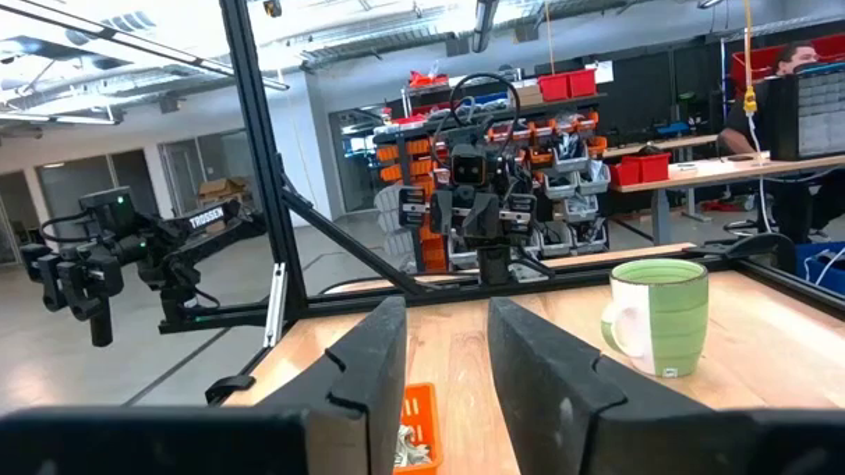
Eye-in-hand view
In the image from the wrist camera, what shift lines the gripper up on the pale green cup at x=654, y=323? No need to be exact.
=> To aim the arm at the pale green cup at x=654, y=323, jog it 23 centimeters to the right and 17 centimeters down.
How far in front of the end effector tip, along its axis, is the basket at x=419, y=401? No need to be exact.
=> Along the gripper's pointing direction, the basket at x=419, y=401 lies ahead of the fingertips by 23 centimeters.
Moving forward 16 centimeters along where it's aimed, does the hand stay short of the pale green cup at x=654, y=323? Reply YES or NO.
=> YES
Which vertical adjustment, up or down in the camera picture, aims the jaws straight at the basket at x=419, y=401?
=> To face the basket at x=419, y=401 head-on, the arm should shift in its camera frame down.
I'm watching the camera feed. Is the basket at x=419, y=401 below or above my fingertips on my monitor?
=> The basket at x=419, y=401 appears below the fingertips in the camera image.
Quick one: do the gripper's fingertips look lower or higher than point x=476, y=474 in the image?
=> The gripper's fingertips are higher in the image.
